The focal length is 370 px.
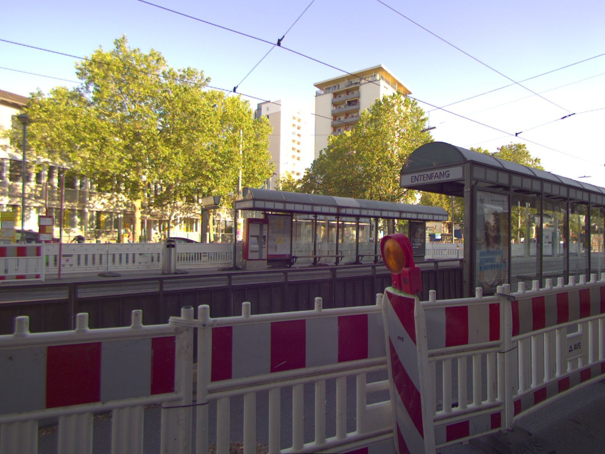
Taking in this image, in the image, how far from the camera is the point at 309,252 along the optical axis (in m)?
17.2

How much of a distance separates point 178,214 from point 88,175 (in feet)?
50.9

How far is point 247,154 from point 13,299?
3191 cm

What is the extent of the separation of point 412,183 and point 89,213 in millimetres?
39890

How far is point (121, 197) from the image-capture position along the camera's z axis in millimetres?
33865

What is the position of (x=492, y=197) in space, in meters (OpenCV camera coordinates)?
(3.63, -0.55, 6.95)

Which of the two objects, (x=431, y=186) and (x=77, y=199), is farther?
(x=77, y=199)

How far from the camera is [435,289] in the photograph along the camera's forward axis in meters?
5.95

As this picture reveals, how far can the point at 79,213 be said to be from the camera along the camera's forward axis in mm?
38451

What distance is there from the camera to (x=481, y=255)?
263 inches

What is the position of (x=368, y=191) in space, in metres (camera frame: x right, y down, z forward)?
(8.14, -4.17, 45.46)

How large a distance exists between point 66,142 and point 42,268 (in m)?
20.0

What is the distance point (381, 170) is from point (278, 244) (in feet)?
95.5

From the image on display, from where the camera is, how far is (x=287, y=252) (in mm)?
16193

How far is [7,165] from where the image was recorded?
33.0m

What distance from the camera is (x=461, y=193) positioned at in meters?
6.52

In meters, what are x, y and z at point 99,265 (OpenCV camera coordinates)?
(-6.65, 1.22, 12.53)

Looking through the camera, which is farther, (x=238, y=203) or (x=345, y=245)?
(x=345, y=245)

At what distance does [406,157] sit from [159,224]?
40.7m

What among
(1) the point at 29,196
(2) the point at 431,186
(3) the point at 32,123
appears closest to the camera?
(2) the point at 431,186

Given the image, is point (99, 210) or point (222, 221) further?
point (222, 221)

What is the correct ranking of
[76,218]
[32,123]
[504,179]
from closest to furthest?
[504,179] < [32,123] < [76,218]

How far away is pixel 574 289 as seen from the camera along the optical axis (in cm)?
322
